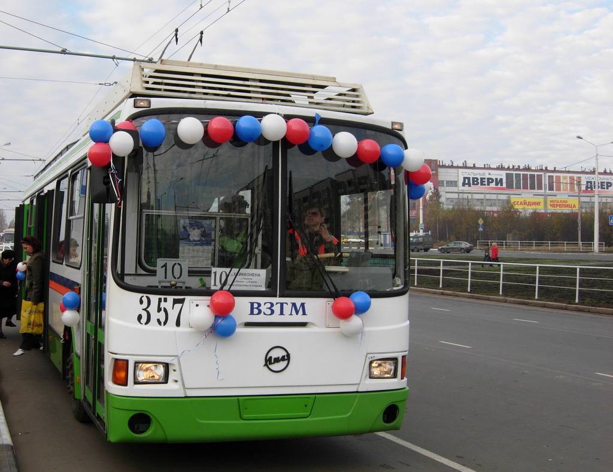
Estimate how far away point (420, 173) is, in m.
5.309
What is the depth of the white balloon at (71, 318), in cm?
583.6
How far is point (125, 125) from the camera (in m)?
4.531
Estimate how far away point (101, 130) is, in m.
4.492
